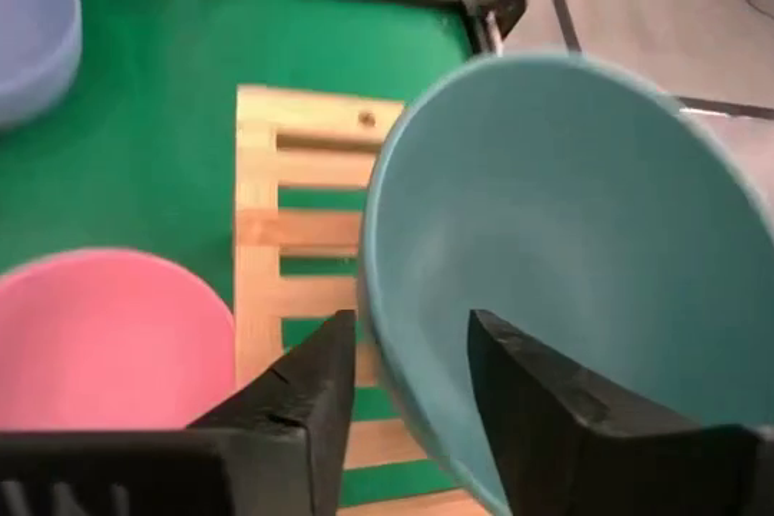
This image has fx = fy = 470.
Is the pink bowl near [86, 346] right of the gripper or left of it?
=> left
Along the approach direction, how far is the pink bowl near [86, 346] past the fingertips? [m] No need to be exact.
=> 0.15 metres
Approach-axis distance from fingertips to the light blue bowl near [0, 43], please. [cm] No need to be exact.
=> 28 centimetres
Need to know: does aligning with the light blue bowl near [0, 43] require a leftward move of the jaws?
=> yes
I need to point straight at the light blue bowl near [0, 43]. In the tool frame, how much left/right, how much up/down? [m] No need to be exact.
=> left: 0.29 metres, up: 0.08 metres
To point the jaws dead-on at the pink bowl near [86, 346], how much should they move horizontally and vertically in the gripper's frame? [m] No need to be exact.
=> left: 0.19 metres, down: 0.09 metres
